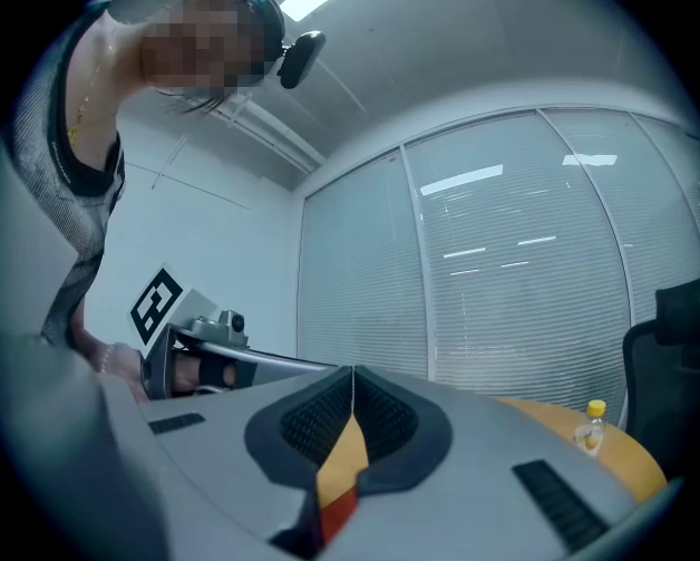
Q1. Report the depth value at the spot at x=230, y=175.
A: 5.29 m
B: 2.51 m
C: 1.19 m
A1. C

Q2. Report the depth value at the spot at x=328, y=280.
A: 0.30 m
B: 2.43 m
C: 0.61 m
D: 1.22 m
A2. D

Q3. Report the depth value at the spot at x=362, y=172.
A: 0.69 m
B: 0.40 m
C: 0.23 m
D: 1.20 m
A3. D

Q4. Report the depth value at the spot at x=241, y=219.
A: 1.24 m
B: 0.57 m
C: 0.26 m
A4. A

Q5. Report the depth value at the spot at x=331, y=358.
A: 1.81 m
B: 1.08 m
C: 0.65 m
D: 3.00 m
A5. B

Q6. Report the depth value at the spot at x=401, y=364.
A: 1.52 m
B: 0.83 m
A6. B

